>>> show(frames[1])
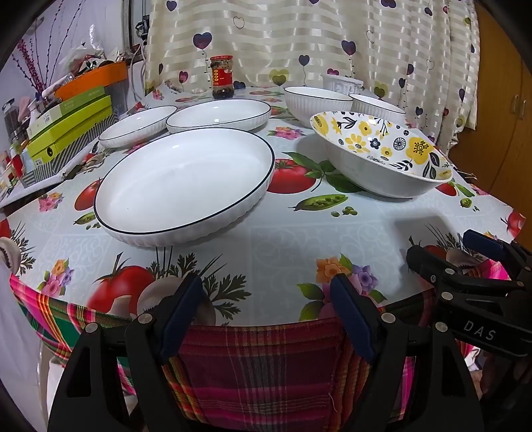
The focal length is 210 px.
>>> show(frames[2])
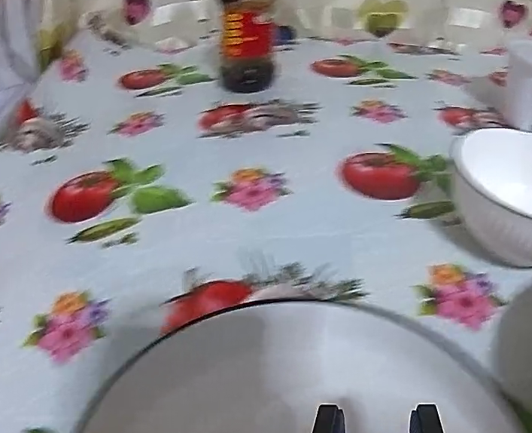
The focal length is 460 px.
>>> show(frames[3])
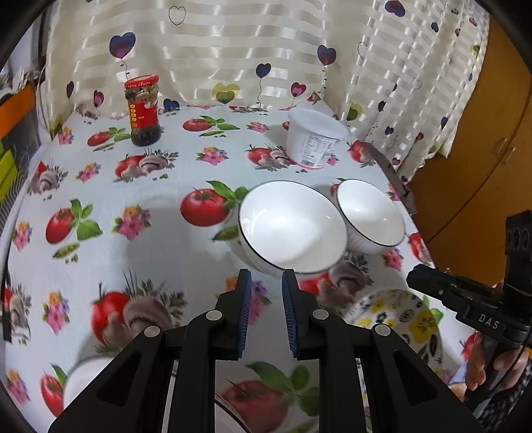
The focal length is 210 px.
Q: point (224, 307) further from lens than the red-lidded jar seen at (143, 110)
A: Nope.
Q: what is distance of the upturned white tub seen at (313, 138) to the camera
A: 322 millimeters.
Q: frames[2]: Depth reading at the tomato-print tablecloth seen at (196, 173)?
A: 382 millimeters.
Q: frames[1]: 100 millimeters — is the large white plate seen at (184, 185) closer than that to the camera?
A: Nope.
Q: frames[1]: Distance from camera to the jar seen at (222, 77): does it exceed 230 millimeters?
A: Yep.
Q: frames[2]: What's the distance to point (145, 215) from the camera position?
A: 343 millimeters.
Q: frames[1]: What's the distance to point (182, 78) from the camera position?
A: 556 millimeters.
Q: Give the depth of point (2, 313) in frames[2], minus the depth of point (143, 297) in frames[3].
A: 97 millimeters.
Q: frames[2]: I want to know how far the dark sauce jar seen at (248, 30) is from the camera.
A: 464 millimeters.
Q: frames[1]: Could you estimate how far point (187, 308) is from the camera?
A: 88 millimeters.
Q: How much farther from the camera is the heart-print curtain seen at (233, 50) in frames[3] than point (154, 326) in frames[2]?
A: 87 millimeters.
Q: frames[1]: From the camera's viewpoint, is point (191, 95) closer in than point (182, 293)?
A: Nope.
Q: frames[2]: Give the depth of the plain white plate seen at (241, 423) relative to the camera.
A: 165 millimeters.
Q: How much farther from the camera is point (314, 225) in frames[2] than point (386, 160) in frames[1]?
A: 94 millimeters.
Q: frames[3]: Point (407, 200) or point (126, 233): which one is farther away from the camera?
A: Point (407, 200).
